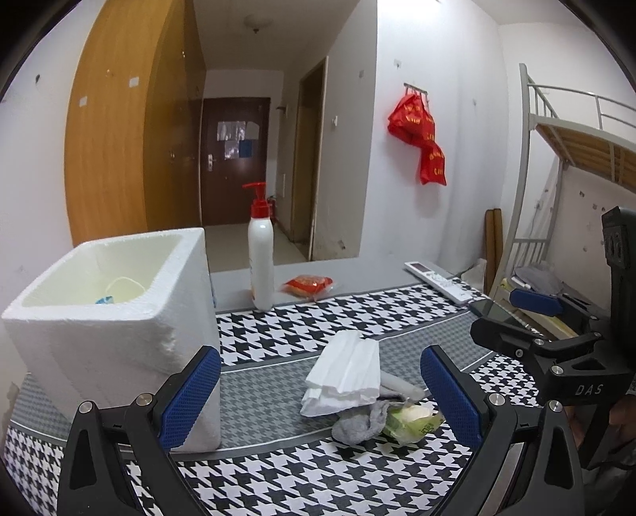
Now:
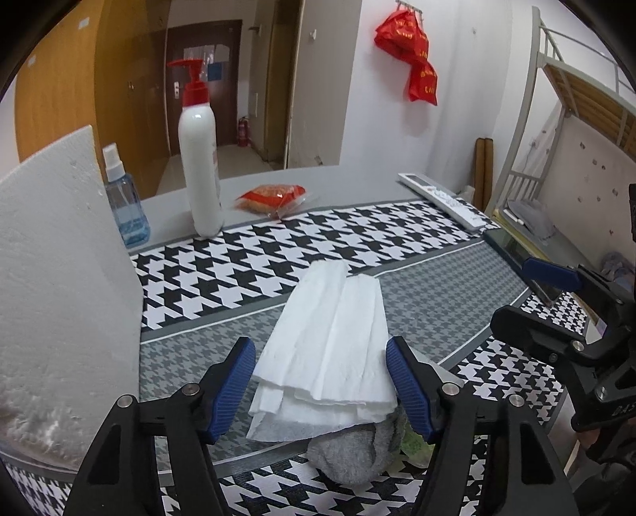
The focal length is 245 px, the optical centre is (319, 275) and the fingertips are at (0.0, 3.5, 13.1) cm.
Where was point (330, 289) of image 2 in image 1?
[349, 345]
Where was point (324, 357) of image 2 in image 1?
[344, 375]
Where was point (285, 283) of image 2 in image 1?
[319, 343]
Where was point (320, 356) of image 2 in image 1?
[342, 374]
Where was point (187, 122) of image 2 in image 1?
[255, 229]
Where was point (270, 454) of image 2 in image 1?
[308, 437]
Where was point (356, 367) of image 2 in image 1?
[360, 378]
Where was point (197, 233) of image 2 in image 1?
[256, 307]
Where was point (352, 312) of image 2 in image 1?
[360, 355]
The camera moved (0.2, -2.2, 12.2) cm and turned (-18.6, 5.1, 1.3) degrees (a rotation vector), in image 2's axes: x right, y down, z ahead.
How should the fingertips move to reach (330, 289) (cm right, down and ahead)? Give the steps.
Match in image 1: (349, 345)
Lens distortion: too large to triangulate
Estimated depth ~ 16.7 cm
Right of the camera = (x - centre x) * depth / focal length = (330 - 319) * 16.7 / 245 = 0.7 cm
Down from the camera = (y - centre y) * depth / focal length = (289 - 275) * 16.7 / 245 = 1.0 cm
From the fingertips = (right, down, depth) - fingertips = (0.7, 1.0, 16.7) - (0.0, 3.5, 13.1) = (0.7, -2.5, 3.6) cm
If I closed now, would that point be between the fingertips? no
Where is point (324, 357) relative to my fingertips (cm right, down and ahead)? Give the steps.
Match in image 1: (344, 375)
Lens distortion: too large to triangulate
Estimated depth ~ 12.0 cm
Right of the camera ~ 0.2 cm
Down from the camera ~ 4.2 cm
From the fingertips = (right, down, depth) - fingertips = (0.2, 4.2, 12.0) - (0.0, 3.5, 13.1) = (0.2, 0.7, -1.1) cm
If I closed now, would that point be between the fingertips? yes
